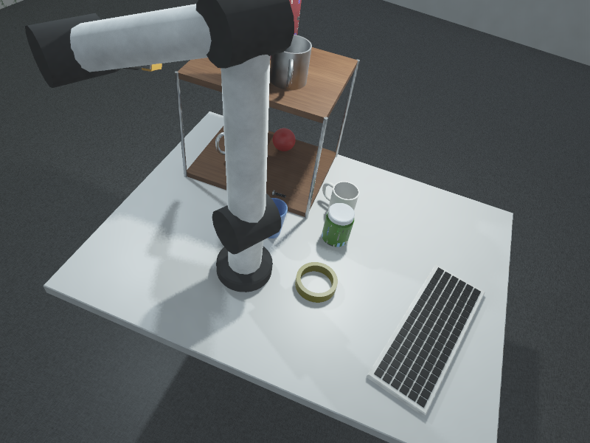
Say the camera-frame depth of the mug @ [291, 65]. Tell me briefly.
Around 0.95 metres.
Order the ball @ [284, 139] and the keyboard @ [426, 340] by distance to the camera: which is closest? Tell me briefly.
That would be the keyboard.
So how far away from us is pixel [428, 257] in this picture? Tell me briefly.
The camera is 1.16 metres from pixel [428, 257].
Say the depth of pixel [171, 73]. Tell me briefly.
It's roughly 2.68 metres from the lens.
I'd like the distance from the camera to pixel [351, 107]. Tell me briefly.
Maybe 2.66 metres.
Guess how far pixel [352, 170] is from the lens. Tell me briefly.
Close to 1.35 metres.
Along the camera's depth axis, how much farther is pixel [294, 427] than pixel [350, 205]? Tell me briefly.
About 0.27 metres.
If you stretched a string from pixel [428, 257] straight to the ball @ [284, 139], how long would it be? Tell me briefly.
My estimate is 0.51 metres.
